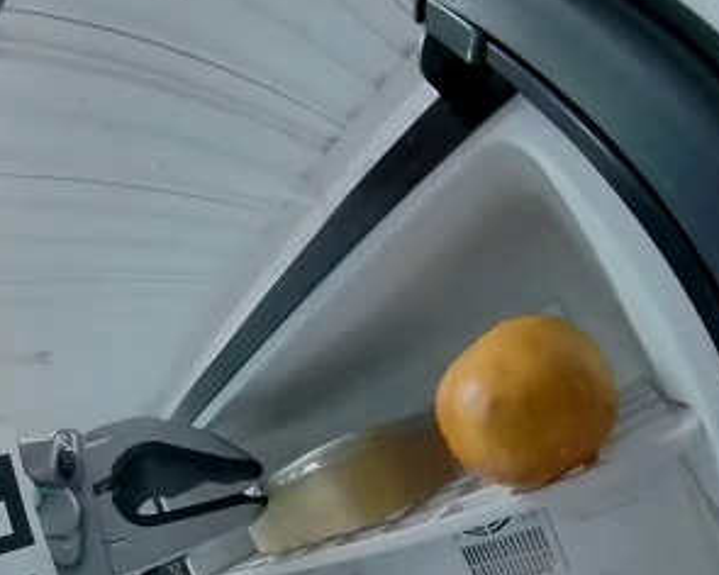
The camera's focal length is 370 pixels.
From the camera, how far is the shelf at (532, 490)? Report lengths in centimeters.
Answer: 11.4 cm
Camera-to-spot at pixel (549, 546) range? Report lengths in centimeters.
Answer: 26.5 cm
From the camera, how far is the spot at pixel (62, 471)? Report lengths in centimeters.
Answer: 13.3 cm
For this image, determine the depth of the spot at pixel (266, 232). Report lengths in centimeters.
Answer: 270.3 cm
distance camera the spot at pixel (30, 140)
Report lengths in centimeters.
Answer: 127.0 cm
